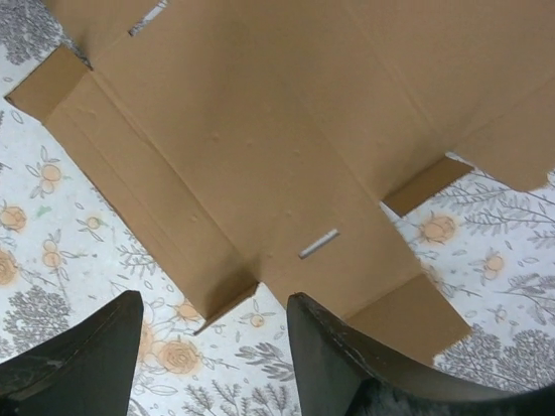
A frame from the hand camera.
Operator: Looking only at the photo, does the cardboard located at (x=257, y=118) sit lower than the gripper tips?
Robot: no
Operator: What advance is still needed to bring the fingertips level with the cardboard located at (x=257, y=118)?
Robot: 15.2 centimetres
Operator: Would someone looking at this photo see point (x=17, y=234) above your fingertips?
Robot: yes
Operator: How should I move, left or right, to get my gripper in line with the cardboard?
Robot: right
